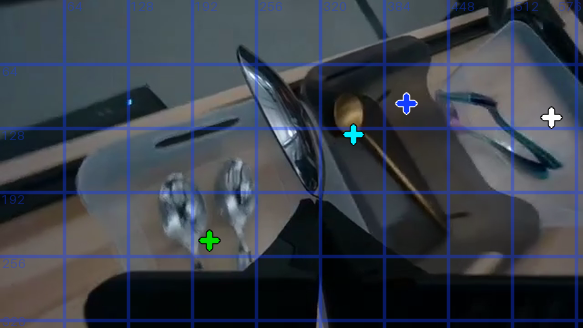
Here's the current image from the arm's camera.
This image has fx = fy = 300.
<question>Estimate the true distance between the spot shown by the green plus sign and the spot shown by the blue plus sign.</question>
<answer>0.230 m</answer>
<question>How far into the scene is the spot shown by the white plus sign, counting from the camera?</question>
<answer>0.417 m</answer>
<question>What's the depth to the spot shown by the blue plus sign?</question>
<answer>0.301 m</answer>
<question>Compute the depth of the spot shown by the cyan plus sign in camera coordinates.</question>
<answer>0.296 m</answer>
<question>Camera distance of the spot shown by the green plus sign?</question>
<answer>0.228 m</answer>
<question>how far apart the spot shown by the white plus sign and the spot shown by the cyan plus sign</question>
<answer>0.334 m</answer>
